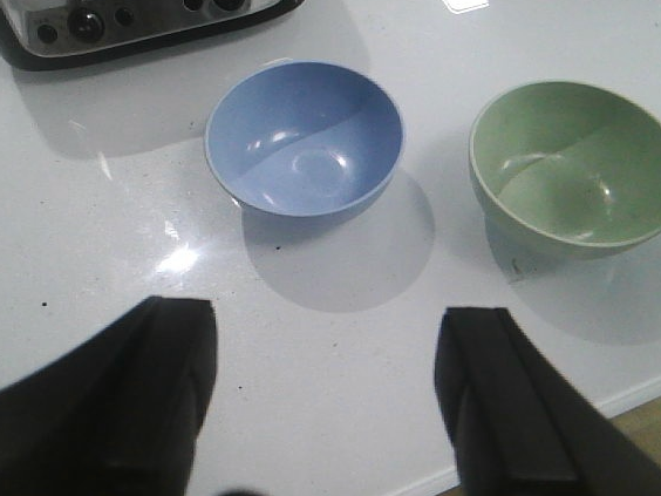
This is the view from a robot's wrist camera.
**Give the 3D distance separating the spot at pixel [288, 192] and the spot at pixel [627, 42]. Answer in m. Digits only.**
0.329

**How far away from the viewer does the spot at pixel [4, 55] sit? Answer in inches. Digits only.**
18.0

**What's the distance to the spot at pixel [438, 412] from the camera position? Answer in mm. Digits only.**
346

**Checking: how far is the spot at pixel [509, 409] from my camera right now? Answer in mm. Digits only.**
84

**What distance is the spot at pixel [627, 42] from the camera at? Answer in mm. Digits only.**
494

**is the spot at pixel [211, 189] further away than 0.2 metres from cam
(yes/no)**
Yes

